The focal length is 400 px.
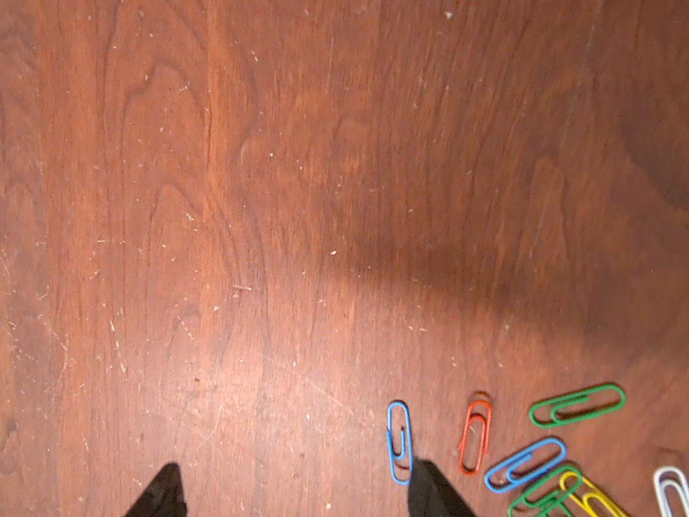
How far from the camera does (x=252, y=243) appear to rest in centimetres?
15.5

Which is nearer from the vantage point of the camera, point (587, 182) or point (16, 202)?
point (587, 182)

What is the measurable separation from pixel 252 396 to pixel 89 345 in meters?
0.083

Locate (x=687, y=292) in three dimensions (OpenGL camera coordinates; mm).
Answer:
(101, -10, -132)

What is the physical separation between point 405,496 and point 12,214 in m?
0.210

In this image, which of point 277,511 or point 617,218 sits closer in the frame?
point 617,218

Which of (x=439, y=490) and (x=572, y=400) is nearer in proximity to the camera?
(x=439, y=490)

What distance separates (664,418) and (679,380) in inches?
0.49

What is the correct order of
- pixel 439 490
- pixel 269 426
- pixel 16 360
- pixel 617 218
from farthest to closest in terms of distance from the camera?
1. pixel 16 360
2. pixel 269 426
3. pixel 617 218
4. pixel 439 490

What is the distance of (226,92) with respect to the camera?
14.8cm

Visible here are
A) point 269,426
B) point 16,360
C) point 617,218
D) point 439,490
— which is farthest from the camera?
point 16,360

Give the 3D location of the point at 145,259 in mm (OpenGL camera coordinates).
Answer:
(-86, -1, -165)

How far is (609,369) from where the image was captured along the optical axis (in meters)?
0.139

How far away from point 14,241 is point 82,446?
0.099m

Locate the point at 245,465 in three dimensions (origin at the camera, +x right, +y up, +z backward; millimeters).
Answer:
(-44, -83, -170)

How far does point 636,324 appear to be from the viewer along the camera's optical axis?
13.6cm

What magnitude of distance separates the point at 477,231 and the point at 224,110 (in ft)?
0.330

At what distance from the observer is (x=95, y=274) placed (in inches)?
6.74

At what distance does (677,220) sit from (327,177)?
107mm

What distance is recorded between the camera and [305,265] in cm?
15.2

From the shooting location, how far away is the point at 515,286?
0.140 metres

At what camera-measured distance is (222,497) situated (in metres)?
0.174

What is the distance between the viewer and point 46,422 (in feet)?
0.621
